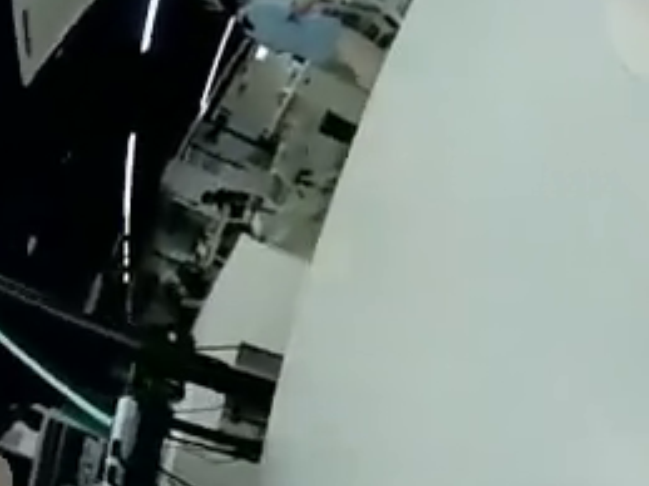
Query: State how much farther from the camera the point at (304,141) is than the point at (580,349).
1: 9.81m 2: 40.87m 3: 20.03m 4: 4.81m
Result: 4
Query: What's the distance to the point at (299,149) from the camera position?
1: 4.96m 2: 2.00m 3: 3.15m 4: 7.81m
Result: 1
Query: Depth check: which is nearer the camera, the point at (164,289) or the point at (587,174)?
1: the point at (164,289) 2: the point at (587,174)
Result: 2
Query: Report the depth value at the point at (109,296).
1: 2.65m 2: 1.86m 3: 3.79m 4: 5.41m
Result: 4
